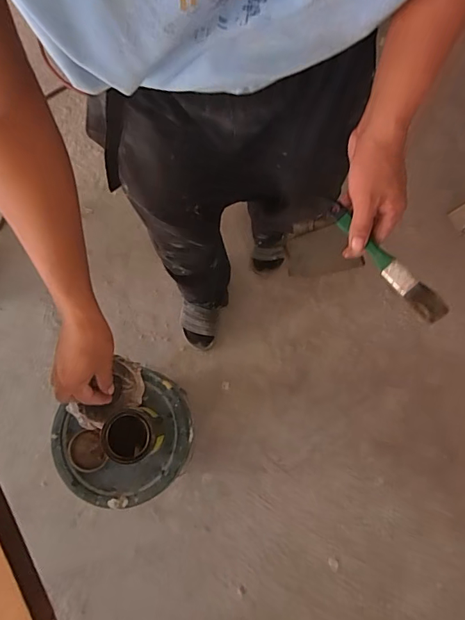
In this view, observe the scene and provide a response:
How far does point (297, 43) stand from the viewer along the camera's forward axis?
37.4 cm

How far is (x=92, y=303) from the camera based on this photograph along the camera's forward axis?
20.20 inches

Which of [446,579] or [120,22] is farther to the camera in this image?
[446,579]

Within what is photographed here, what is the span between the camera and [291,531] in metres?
1.207

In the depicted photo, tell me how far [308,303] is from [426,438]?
52.0 centimetres

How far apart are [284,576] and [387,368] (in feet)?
2.169

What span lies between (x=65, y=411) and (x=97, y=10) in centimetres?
88.2

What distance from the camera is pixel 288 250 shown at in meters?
0.550

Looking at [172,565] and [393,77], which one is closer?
[393,77]

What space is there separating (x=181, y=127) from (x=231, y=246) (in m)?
0.772

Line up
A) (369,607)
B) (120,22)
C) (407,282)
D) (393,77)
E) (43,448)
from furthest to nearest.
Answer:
(43,448) → (369,607) → (407,282) → (393,77) → (120,22)

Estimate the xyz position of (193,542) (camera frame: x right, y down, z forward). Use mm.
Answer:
(-112, 670, 1217)

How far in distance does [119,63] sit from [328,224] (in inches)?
12.09

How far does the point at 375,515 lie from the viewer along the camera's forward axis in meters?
1.206

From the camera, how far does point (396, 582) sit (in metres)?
1.165

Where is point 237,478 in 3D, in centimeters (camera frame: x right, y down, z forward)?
(1.6, 49.7, 124.7)

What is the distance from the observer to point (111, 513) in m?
1.206

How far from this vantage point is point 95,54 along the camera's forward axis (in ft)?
0.895

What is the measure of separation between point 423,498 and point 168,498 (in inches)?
28.96

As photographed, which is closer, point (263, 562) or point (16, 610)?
point (16, 610)

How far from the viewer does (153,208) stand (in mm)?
700

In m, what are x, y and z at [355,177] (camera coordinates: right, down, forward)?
(0.129, -0.139, 0.444)

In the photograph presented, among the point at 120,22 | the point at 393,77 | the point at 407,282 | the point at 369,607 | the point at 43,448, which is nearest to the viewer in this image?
the point at 120,22
